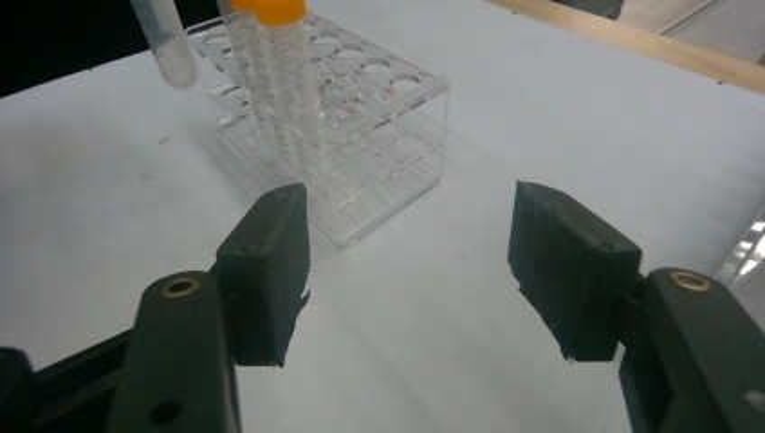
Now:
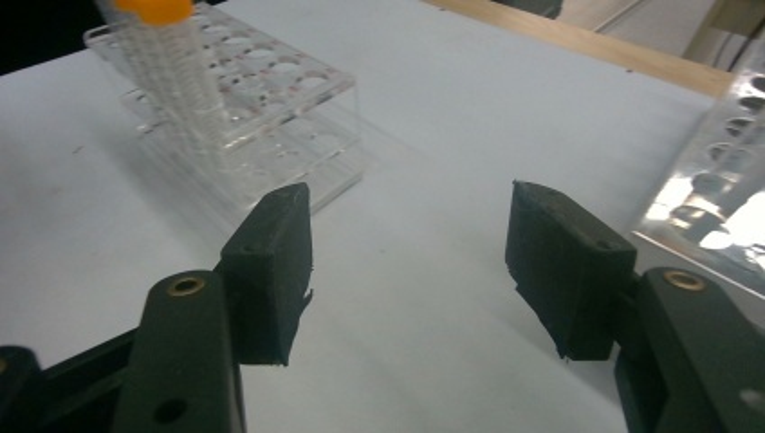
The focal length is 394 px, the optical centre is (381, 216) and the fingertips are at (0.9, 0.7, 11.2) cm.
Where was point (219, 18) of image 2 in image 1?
[308, 18]
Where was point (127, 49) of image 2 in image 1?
[225, 46]
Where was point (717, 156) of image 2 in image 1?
out of view
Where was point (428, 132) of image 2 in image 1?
[506, 139]
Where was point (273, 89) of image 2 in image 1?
[365, 90]
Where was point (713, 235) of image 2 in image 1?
out of view
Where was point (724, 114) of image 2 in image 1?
out of view
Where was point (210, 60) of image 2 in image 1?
[307, 60]
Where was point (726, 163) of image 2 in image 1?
out of view
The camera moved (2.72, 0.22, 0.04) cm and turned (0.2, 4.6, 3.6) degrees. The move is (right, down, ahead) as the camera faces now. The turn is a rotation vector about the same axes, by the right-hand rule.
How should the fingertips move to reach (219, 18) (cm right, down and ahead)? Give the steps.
Match in image 1: (308, 18)
Lens distortion: small
Corrected for the turn = (308, 18) rotated by (-0.2, -4.6, -3.6) degrees = (262, 22)
Disparity in x = 262 − 219 = 43 px
Pixels from centre = 262 − 381 = -119 px
Depth = (focal length × move right − pixels from centre × move ahead) ÷ disparity = (394 × 2.72 − (-119) × 0.04) ÷ 43 = (1071.68 − (-4.76)) ÷ 43 = 1076.44 ÷ 43 = 25.0 cm
Right of the camera ≈ -10.4 cm
Down from the camera ≈ -12.7 cm
Offset = (right, down, depth) − fingertips = (-10.4, -12.7, 25.0) − (0.9, 0.7, 11.2) = (-11.3, -13.4, 13.8) cm
If I closed now, would that point be between the fingertips? no
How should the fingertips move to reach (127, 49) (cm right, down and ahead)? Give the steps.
Match in image 1: (225, 46)
Lens distortion: small
Corrected for the turn = (225, 46) rotated by (-0.2, -4.6, -3.6) degrees = (177, 53)
Disparity in x = 177 − 127 = 50 px
Pixels from centre = 177 − 381 = -204 px
Depth = (focal length × move right − pixels from centre × move ahead) ÷ disparity = (394 × 2.72 − (-204) × 0.04) ÷ 50 = (1071.68 − (-8.16)) ÷ 50 = 1079.84 ÷ 50 = 21.6 cm
Right of the camera ≈ -14.1 cm
Down from the camera ≈ -9.3 cm
Offset = (right, down, depth) − fingertips = (-14.1, -9.3, 21.6) − (0.9, 0.7, 11.2) = (-15.0, -10.0, 10.4) cm
If I closed now, would that point be between the fingertips? no
